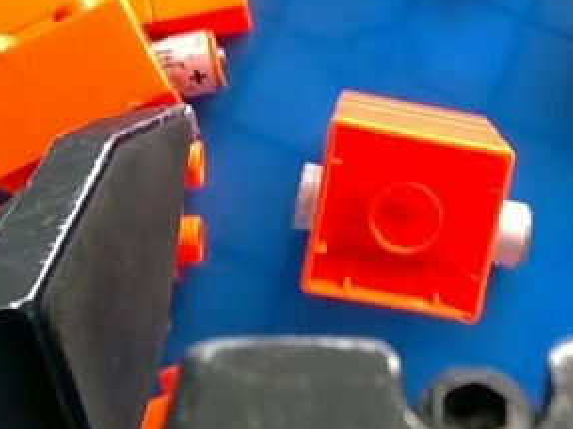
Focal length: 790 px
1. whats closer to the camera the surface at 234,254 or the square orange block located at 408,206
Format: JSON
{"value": "square orange block located at 408,206"}
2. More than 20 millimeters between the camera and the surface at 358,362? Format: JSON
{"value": true}
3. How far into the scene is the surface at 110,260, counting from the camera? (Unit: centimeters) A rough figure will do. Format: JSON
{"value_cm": 8}
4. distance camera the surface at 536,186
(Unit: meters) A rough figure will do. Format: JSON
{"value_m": 0.16}
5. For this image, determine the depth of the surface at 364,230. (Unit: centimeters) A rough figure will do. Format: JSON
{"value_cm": 13}
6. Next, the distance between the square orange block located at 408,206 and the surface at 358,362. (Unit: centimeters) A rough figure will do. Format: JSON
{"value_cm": 8}
